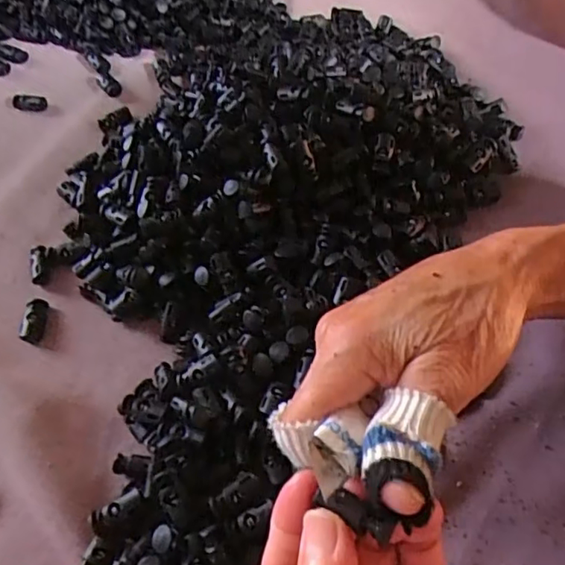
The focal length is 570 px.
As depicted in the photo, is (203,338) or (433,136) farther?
(433,136)

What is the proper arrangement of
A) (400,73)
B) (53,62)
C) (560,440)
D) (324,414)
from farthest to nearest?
(53,62) > (400,73) > (560,440) > (324,414)

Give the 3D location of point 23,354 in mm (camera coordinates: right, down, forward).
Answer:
(-161, 45, 362)

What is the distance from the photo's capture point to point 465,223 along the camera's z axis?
0.38 meters

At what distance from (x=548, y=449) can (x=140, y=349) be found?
0.801 ft

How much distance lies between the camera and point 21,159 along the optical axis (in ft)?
1.49

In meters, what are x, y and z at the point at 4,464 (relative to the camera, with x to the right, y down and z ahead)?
(-0.153, 0.100, 0.322)

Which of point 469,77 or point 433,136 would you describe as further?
point 469,77

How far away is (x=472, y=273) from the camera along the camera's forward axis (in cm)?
21.2

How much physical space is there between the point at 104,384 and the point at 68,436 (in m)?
0.04

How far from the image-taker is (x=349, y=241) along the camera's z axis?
1.173ft

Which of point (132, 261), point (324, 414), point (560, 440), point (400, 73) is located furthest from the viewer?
point (400, 73)

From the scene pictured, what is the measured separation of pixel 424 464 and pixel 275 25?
0.40m

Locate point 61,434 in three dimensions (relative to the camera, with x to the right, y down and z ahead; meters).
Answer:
(-0.125, 0.086, 0.330)

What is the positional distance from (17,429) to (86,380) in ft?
0.15

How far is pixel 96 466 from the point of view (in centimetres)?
32.4

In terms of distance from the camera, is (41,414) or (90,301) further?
(90,301)

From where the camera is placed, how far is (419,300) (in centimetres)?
20.7

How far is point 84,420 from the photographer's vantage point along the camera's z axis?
0.34 metres

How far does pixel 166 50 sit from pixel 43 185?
6.37 inches

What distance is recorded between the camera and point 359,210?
1.200 ft

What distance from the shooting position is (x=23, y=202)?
43.0 centimetres

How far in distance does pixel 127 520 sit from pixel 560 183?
344mm
